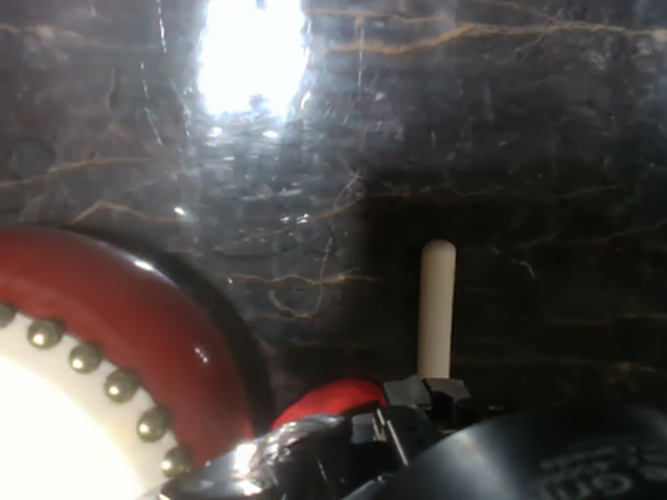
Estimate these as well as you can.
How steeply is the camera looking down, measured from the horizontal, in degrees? 79°
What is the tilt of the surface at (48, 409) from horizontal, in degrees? 5°
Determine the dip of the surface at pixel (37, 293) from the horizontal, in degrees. 75°
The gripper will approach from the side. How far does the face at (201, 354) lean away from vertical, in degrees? 6°
